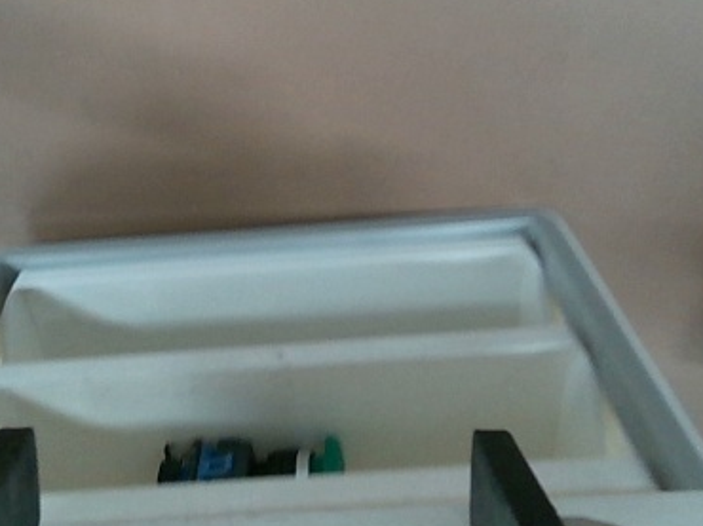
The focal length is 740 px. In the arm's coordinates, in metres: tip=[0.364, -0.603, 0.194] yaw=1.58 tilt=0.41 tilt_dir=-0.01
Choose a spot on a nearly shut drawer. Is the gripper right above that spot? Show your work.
Nearly shut drawer: at (295, 365)
Going straight down, the gripper lands at: (280, 118)
Error right in the picture ≈ 0.006 m
Error up in the picture ≈ -0.068 m
Picture right, in the arm's axes = (cos(yaw), sin(yaw)) = (cos(1.58), sin(1.58)) = (-0.009, 1.000)
Picture up, in the arm's axes = (-sin(yaw), cos(yaw)) = (-1.000, -0.009)
Move = error right * picture right + error up * picture up = 0.006 * (-0.009, 1.000) + (-0.068) * (-1.000, -0.009) = (0.068, 0.007) m
Goal = tip + move = (0.364, -0.603) + (0.068, 0.007) = (0.432, -0.596) m
Length of the move = sqrt(0.068^2 + 0.007^2) = 0.068 m
Lined up (within 0.02 m)? 0.068 >= 0.02, so no
